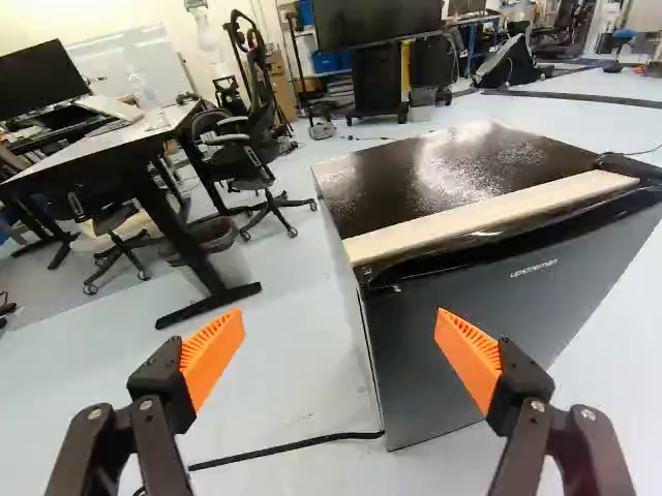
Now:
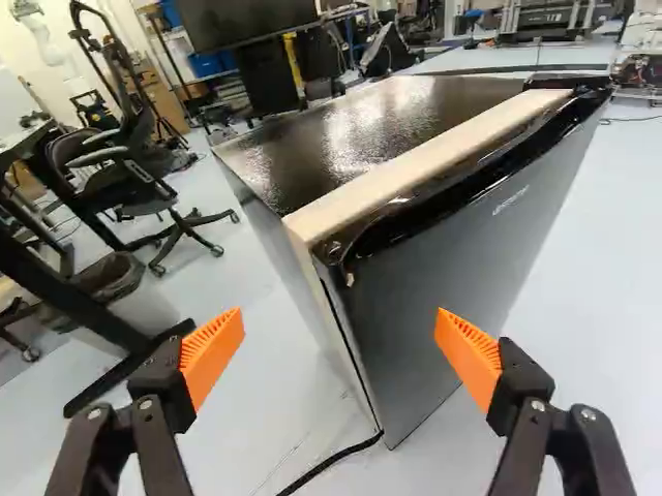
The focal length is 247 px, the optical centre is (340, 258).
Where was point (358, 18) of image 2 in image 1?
[486, 25]
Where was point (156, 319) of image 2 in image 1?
[235, 275]
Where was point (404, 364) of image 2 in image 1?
[411, 374]
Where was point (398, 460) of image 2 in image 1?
[396, 463]
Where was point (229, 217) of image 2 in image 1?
[309, 205]
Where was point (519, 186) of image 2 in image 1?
[546, 259]
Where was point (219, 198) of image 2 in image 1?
[305, 187]
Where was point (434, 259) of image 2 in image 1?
[447, 298]
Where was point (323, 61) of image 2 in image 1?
[435, 69]
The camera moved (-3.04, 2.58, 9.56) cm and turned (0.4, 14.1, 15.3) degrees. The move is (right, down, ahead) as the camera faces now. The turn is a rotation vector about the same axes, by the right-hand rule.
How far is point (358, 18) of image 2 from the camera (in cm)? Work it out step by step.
Same point in image 1: (486, 25)
Lens distortion: too large to triangulate
Estimated depth ≈ 514.5 cm
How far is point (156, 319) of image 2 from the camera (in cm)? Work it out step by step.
Same point in image 1: (235, 275)
Lens distortion: small
Corrected for the turn = (235, 275) rotated by (-0.4, -14.1, -15.3) degrees = (164, 320)
Parallax in x = 164 - 156 = 8 px, too small to triangulate
Estimated depth ≈ 104.2 cm
